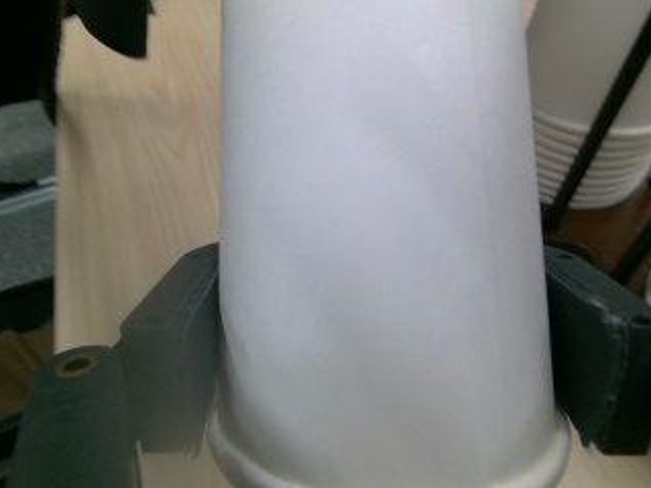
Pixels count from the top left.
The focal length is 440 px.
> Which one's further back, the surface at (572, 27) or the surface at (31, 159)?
The surface at (31, 159)
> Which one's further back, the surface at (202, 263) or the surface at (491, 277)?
The surface at (202, 263)
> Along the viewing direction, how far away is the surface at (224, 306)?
Approx. 6.8cm
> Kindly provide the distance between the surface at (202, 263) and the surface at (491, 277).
Approx. 4.9cm
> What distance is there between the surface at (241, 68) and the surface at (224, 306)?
Approx. 3.5cm
